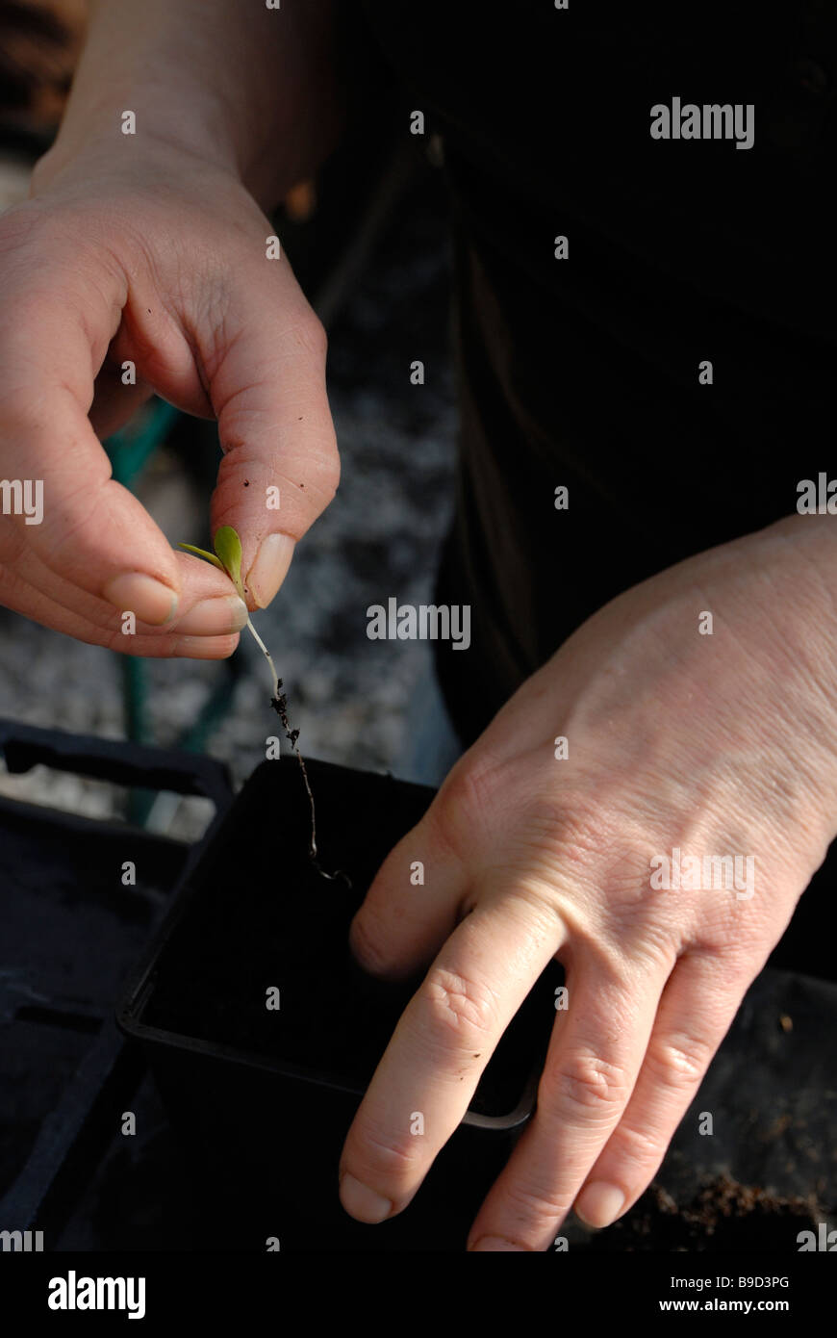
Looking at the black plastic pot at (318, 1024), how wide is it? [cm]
8.5

